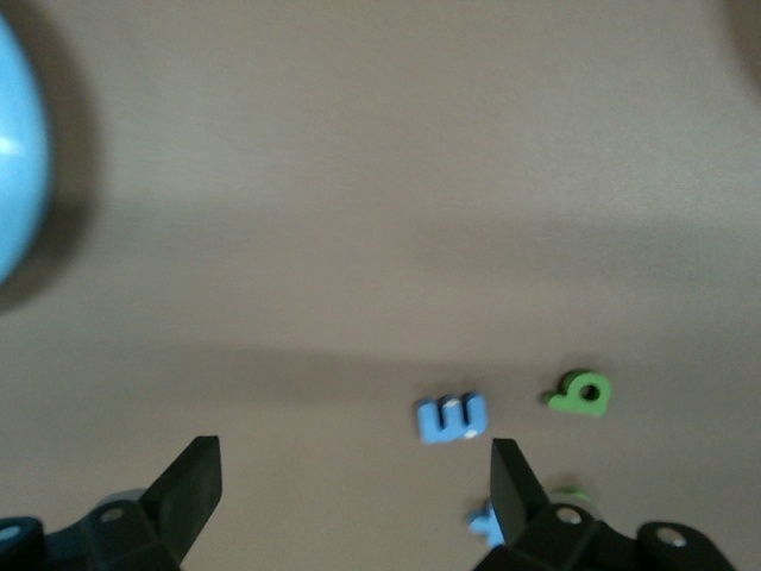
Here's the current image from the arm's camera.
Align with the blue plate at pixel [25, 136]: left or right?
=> For the blue plate at pixel [25, 136], it's left.
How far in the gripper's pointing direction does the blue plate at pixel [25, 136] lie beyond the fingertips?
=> It's 6.3 cm.
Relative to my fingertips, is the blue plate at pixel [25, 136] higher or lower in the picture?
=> The blue plate at pixel [25, 136] is higher in the picture.
